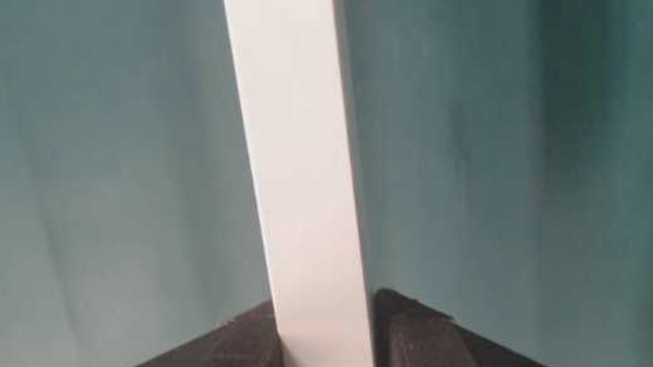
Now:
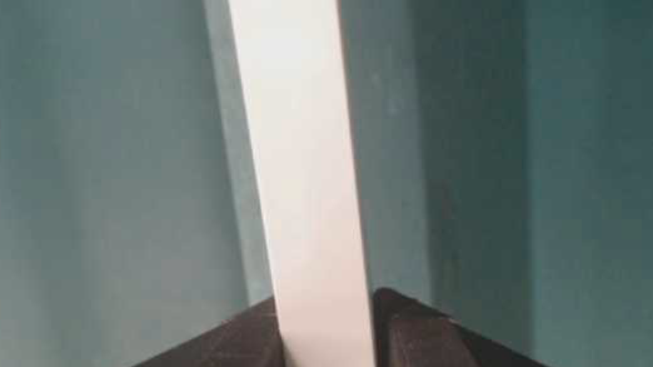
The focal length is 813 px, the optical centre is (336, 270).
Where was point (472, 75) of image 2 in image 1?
[475, 20]
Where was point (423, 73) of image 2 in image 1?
[442, 19]
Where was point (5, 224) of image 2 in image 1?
[161, 124]
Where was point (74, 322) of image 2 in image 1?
[204, 193]
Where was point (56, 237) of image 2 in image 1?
[194, 133]
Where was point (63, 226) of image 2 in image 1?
[199, 125]
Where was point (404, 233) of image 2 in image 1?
[429, 130]
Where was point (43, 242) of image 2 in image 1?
[185, 137]
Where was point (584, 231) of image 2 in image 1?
[551, 127]
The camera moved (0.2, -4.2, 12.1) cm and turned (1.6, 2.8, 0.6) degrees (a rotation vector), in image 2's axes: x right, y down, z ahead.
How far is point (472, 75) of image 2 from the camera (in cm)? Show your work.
Match in image 1: (475, 20)
Lens distortion: small
Without the rotation = (475, 20) rotated by (-1.6, -2.8, -0.6) degrees = (431, 45)
Disparity in x = 431 - 472 = -41 px
Pixels from centre = 431 - 336 = 95 px
Depth = (focal length * move right - pixels from centre * move ahead) / disparity = (813 * 0.2 - 95 * 12.1) / (-41) = (162.6 - 1149.5) / (-41) = -986.9 / (-41) = 24.1 cm
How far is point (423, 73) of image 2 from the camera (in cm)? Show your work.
Match in image 1: (442, 19)
Lens distortion: small
Without the rotation = (442, 19) rotated by (-1.6, -2.8, -0.6) degrees = (399, 44)
Disparity in y = 44 - 73 = -29 px
Pixels from centre = 44 - 270 = -226 px
Depth = (focal length * move down - pixels from centre * move ahead) / disparity = (813 * (-4.2) - (-226) * 12.1) / (-29) = (-3414.6 - (-2734.6)) / (-29) = -680 / (-29) = 23.4 cm
